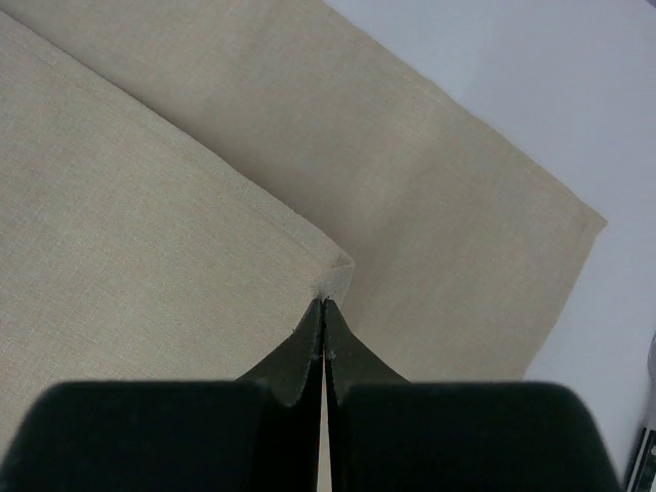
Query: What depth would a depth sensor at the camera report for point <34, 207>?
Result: Around 21.2 centimetres
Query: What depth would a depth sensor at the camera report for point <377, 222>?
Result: Around 24.4 centimetres
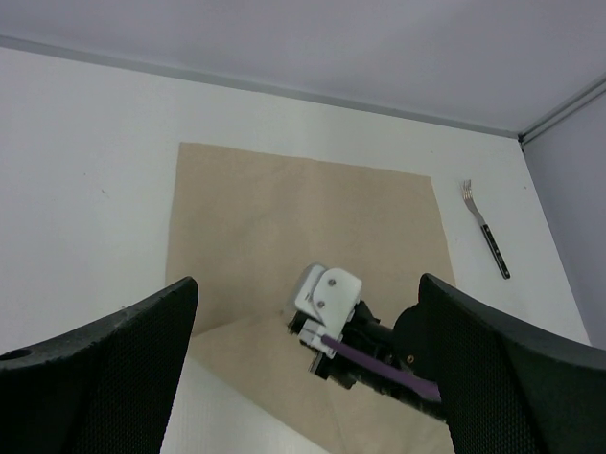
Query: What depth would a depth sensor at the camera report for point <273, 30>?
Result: Around 60.5 centimetres
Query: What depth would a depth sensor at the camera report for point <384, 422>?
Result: Around 54.5 centimetres
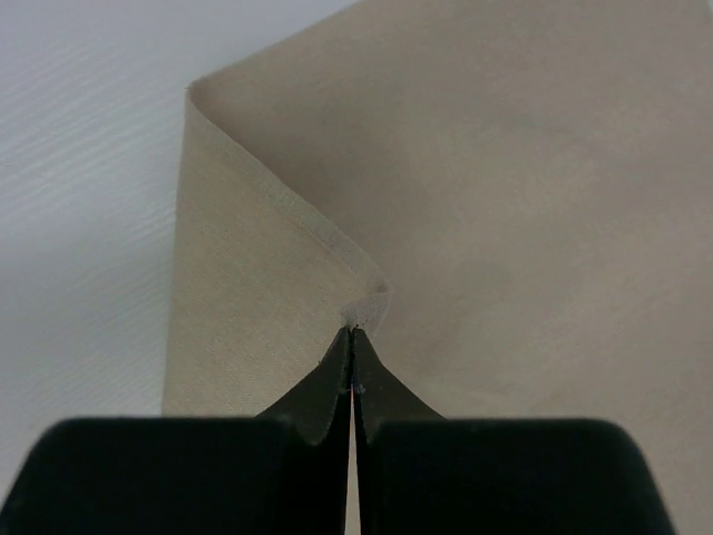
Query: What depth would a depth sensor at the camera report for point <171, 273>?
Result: Around 23.2 centimetres
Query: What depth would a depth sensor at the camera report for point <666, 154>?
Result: Around 27.2 centimetres
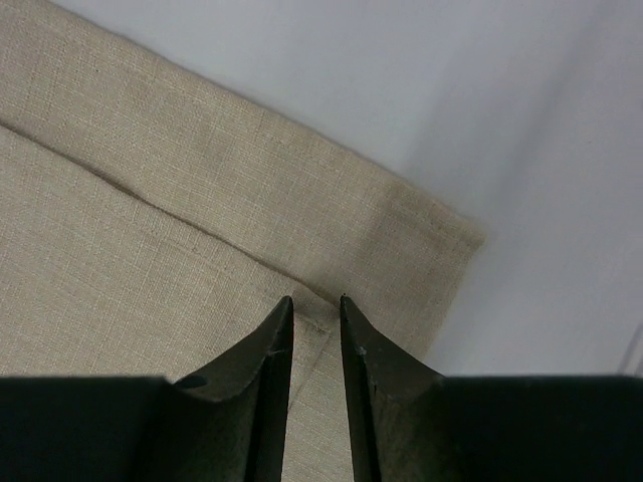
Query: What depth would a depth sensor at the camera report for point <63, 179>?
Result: Around 15.3 centimetres
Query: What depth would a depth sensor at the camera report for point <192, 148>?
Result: Around 14.8 centimetres
